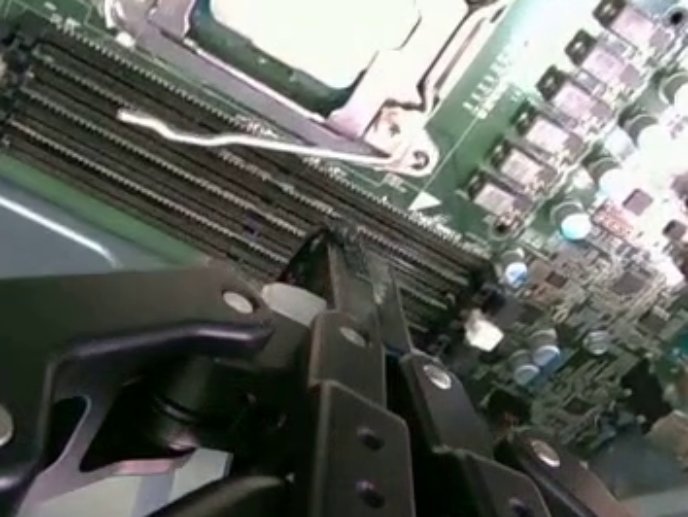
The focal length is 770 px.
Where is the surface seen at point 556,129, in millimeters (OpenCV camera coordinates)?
(53, -32, 201)

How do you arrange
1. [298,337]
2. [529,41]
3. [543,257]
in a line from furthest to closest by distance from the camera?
[543,257]
[529,41]
[298,337]

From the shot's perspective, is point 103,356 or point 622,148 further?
point 622,148

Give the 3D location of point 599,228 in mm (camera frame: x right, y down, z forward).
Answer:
(72, -8, 224)

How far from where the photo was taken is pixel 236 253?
0.731ft

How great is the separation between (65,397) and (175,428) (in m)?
0.023

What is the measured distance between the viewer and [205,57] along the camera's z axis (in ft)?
0.629

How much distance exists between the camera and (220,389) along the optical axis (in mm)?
106

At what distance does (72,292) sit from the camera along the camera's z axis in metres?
0.094

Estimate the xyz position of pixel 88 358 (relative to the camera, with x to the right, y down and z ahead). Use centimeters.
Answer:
(-3.0, 1.2, 8.7)

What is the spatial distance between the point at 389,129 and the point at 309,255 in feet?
0.191

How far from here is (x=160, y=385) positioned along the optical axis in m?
0.103

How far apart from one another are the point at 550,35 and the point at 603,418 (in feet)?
0.429

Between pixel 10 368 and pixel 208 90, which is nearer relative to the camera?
pixel 10 368

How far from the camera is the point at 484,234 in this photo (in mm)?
224

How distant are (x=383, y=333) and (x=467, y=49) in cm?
9.1

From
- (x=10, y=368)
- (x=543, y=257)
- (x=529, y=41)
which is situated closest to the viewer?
(x=10, y=368)

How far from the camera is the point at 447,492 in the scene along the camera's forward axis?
3.87 inches

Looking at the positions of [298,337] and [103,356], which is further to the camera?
[298,337]

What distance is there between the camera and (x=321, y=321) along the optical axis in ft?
0.389

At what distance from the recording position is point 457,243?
225mm

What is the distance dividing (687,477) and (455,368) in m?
0.077

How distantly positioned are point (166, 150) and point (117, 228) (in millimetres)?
29
